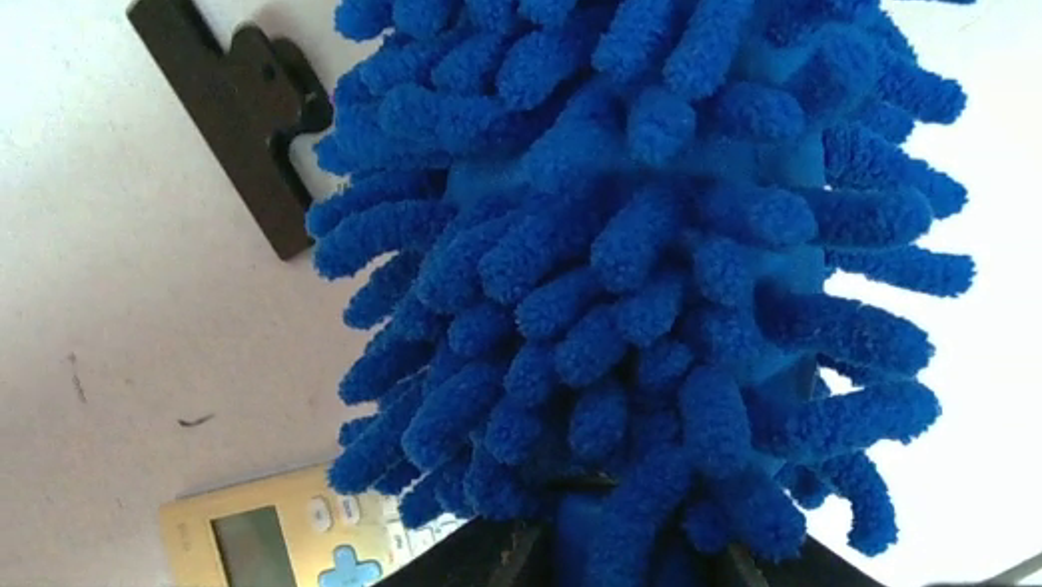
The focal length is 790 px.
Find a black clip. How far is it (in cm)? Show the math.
Position in the image: (254, 96)
Edges: (203, 133), (311, 65)
Size in the image = sqrt((311 - 203)**2 + (133 - 65)**2) = 128 px
Actual size ~ 4.4 cm
Distance from the camera = focal length * actual size / size in the image = 790 * 4.4 / 128 = 27.2 cm
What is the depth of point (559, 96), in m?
0.096
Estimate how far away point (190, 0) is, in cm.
26.7
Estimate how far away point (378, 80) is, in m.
0.103
